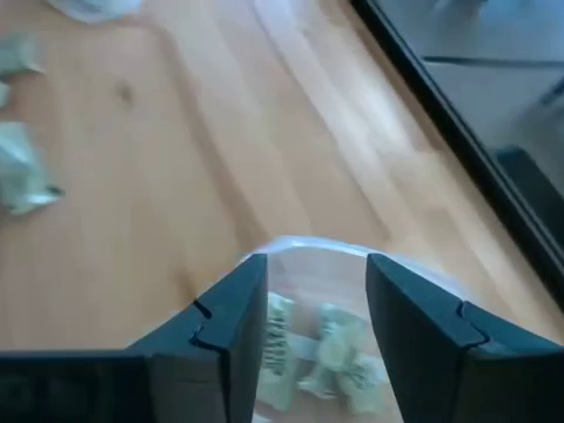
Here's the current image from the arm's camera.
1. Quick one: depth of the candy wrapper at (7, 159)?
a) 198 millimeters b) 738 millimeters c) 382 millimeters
a
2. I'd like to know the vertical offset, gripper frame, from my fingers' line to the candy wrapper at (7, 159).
Up: 10 millimeters.
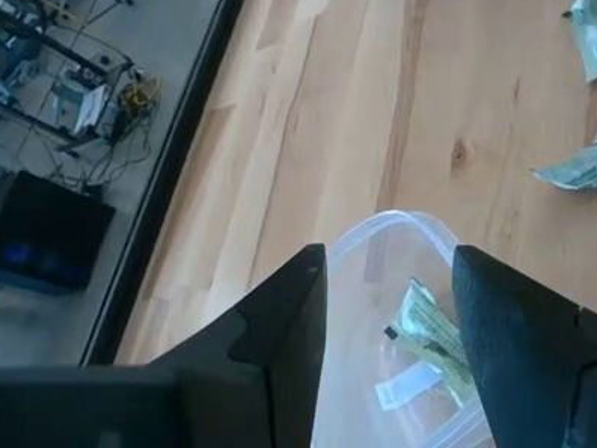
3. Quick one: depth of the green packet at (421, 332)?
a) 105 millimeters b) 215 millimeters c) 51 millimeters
b
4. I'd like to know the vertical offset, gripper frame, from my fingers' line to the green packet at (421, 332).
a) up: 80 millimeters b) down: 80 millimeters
b
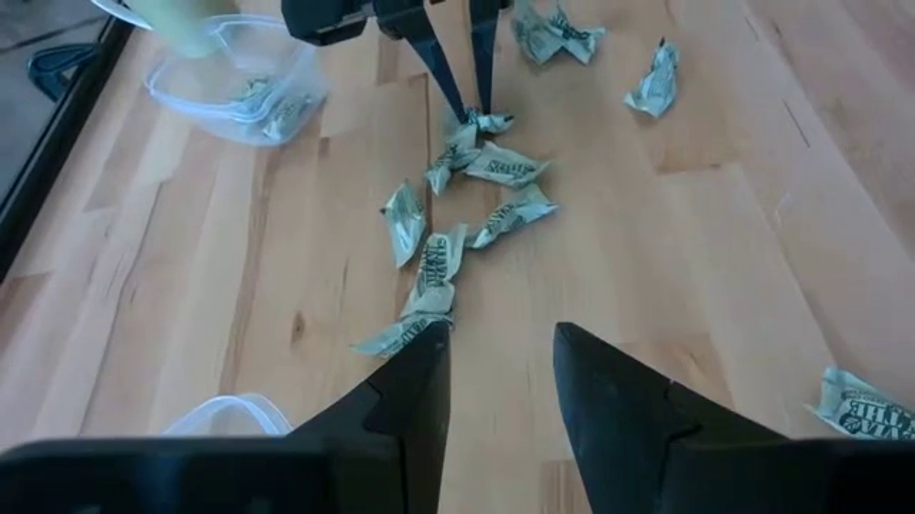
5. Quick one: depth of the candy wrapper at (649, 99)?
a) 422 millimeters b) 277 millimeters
b
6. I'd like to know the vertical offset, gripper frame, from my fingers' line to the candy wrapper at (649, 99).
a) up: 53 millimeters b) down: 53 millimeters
a
